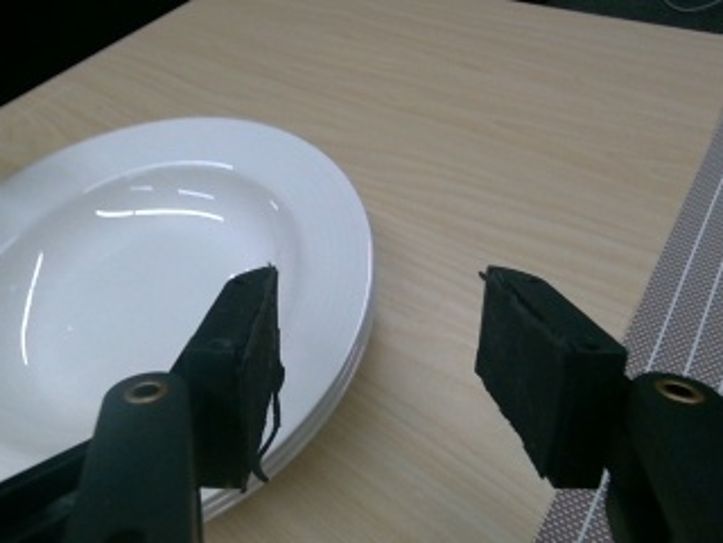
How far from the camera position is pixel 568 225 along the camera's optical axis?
268 mm

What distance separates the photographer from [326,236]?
223 mm

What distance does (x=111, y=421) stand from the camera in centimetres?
5.9

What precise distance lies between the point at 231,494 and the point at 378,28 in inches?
15.95

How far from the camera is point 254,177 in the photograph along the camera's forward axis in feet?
0.83

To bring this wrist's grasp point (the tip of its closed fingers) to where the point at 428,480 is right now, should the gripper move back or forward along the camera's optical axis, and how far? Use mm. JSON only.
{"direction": "forward", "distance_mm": 78}

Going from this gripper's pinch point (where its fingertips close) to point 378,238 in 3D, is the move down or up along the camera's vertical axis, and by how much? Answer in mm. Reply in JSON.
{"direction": "up", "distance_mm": 25}

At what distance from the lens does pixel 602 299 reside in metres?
0.24

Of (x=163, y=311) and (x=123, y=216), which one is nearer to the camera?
(x=163, y=311)

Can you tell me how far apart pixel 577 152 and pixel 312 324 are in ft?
0.68

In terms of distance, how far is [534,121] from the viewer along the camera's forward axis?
0.33m

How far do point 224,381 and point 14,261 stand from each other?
0.23 meters

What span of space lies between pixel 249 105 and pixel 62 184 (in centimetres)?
16.0

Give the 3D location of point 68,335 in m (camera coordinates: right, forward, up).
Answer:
(-0.146, 0.237, -0.032)

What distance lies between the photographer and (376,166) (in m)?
0.31

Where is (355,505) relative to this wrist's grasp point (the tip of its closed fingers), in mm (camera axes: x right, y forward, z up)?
(-6, 75, -83)

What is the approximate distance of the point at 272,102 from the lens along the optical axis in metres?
0.37

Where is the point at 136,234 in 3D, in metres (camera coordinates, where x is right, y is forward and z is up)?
(-0.125, 0.266, 0.021)

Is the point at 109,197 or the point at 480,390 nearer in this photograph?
the point at 480,390

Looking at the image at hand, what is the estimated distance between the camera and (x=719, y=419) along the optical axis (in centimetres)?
6.3

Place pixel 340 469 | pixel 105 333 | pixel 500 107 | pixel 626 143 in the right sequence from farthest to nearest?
pixel 500 107 > pixel 626 143 > pixel 105 333 > pixel 340 469

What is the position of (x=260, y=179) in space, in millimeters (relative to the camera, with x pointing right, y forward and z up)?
(-52, 252, 47)

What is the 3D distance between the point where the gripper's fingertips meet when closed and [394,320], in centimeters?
12.8

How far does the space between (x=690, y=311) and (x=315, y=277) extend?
0.17 m

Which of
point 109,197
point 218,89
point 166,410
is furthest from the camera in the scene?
point 218,89

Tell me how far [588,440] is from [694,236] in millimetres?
231

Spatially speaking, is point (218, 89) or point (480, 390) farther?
point (218, 89)
